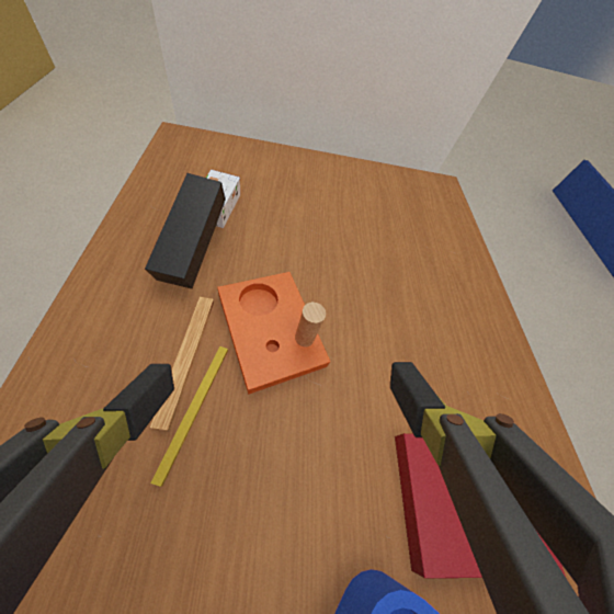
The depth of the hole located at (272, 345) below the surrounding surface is 1.2 cm.
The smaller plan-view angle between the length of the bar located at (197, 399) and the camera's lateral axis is 74°.
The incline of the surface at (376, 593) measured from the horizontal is 90°.
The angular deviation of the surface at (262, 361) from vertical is 90°.
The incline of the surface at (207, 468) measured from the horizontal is 0°.
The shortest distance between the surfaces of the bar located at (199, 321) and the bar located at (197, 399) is 0.8 cm.
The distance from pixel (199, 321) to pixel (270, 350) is 8.6 cm.
